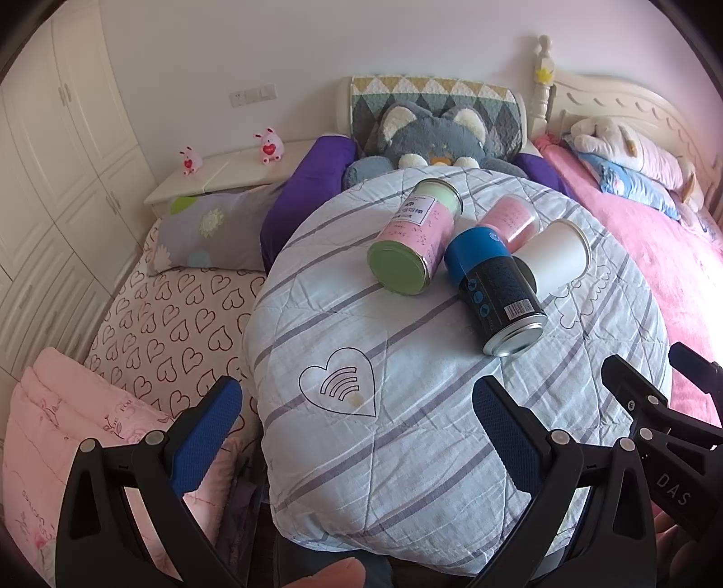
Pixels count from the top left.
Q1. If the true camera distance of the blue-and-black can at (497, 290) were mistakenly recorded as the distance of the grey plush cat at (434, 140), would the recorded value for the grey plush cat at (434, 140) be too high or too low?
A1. too low

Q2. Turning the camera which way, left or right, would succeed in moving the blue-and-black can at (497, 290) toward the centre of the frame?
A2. right

